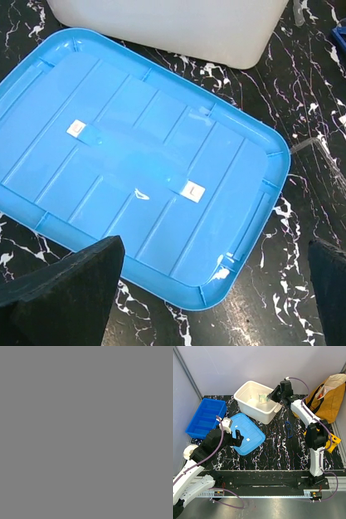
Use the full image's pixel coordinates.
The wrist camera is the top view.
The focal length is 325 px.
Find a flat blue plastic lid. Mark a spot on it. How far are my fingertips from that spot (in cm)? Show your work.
Where the fingertips would meet: at (213, 244), depth ≈ 14.9 cm
Flat blue plastic lid: at (118, 191), depth ≈ 36.3 cm
Ahead = object depth − fingertip depth = 36.3 − 14.9 = 21.4 cm
Right of the fingertips ≈ -11.0 cm
Down from the fingertips ≈ -3.2 cm
Total distance = √(ahead² + right² + down²) = √(21.4² + (-11.0)² + (-3.2)²) = 24.3 cm
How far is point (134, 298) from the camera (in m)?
0.344
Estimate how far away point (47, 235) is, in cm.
33.6
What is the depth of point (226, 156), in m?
0.394
